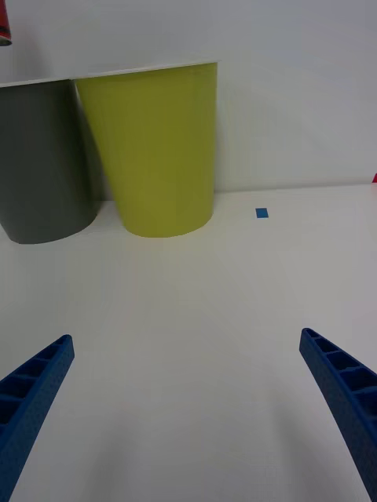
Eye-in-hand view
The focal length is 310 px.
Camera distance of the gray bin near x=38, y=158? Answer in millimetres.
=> Roughly 456 millimetres from the viewpoint.
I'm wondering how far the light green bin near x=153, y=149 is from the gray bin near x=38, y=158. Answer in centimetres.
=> Estimated: 18.2 centimetres.
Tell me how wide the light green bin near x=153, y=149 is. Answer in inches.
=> Around 6.6 inches across.
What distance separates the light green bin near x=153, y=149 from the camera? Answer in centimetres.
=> 40.8 centimetres from the camera.
